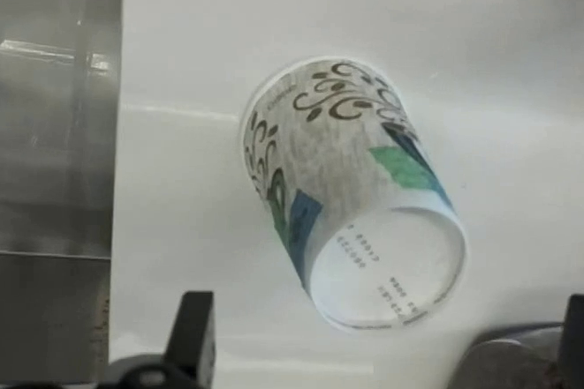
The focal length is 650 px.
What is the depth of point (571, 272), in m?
0.40
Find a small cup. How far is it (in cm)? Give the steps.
Position in the image: (336, 163)
Edge pixels: (276, 232), (427, 158)
Size in pixels = sqrt((427 - 276)^2 + (232 - 158)^2) = 168 px
Real size: about 6.5 cm
Depth = focal length * real size / size in pixels = 650 * 6.5 / 168 = 25.1 cm
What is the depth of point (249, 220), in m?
0.35
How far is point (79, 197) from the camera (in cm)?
52.6
